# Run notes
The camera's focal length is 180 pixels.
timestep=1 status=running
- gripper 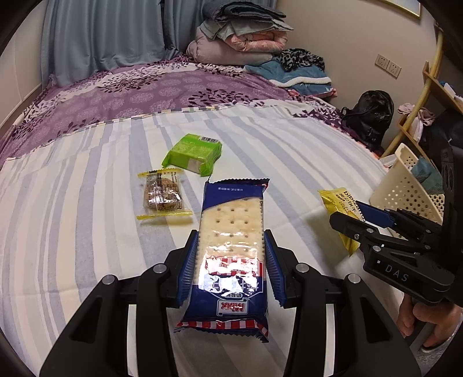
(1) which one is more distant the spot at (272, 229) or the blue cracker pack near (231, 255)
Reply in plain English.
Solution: The spot at (272, 229) sits farther back.
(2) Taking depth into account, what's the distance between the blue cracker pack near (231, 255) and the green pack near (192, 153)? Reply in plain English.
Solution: 0.160 meters
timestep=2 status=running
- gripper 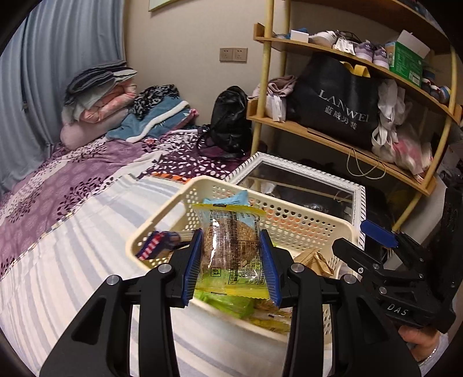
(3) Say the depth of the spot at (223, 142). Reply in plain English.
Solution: The spot at (223, 142) sits about 0.819 meters away.
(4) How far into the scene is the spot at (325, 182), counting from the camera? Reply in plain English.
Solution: Estimated at 0.511 meters.
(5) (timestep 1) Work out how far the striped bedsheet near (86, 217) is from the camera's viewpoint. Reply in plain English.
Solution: The camera is 0.164 meters from the striped bedsheet near (86, 217).
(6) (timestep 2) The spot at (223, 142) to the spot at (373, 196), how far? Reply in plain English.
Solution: About 0.749 meters apart.
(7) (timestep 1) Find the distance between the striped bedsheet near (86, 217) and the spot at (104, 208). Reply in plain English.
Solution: That's roughly 0.029 meters.
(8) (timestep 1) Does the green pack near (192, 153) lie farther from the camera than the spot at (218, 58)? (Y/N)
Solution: N
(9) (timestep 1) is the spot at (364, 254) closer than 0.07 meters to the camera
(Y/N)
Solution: N
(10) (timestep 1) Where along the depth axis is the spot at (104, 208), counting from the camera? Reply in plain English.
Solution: Its depth is about 0.179 meters.
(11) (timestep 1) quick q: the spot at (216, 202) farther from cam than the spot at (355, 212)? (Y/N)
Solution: N
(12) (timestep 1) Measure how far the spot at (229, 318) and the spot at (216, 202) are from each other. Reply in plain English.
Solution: ~0.080 meters
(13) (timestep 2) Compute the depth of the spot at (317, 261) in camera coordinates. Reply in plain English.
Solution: Estimated at 0.215 meters.
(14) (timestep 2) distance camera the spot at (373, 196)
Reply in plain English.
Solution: It's about 0.597 meters away.
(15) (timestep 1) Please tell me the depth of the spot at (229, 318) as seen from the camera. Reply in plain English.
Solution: 0.075 meters from the camera.
